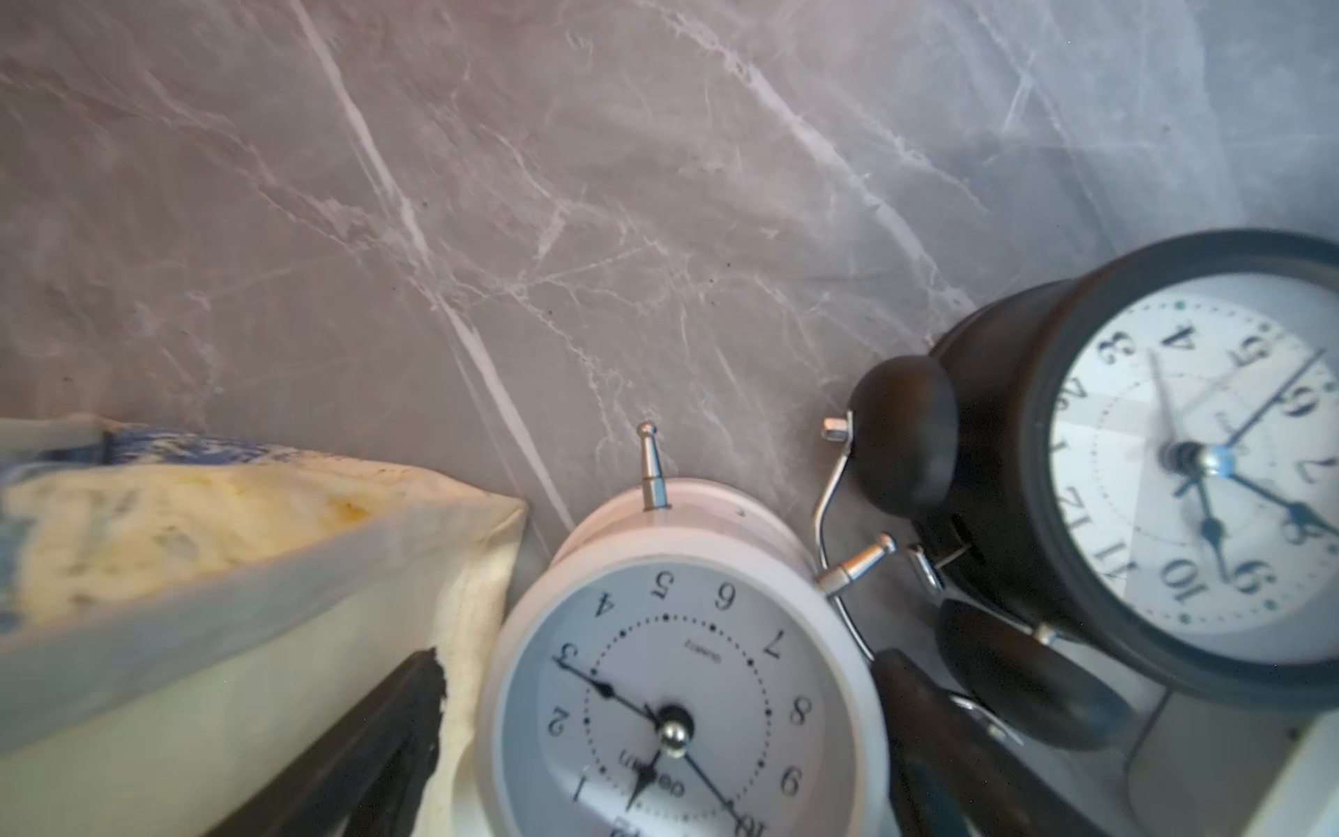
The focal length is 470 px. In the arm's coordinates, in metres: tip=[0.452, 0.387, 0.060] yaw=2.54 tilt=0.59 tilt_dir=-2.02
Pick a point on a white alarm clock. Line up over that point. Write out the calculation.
White alarm clock: pixel (681, 709)
Going straight down, the gripper lands at: (659, 677)
Offset right in the picture ≈ 0.005 m
Offset up in the picture ≈ -0.004 m
Picture right, in the arm's axes = (cos(yaw), sin(yaw)) = (cos(2.54), sin(2.54)) = (-0.824, 0.566)
Picture up, in the arm's axes = (-sin(yaw), cos(yaw)) = (-0.566, -0.824)
Move = offset right × picture right + offset up × picture up = 0.005 × (-0.824, 0.566) + (-0.004) × (-0.566, -0.824) = (-0.002, 0.006) m
New position = tip + move = (0.452, 0.387) + (-0.002, 0.006) = (0.450, 0.393) m
Length of the move = √((-0.002)² + 0.006²) = 0.006 m
Lined up to begin with (within 0.02 m)? 0.006 < 0.02, so yes
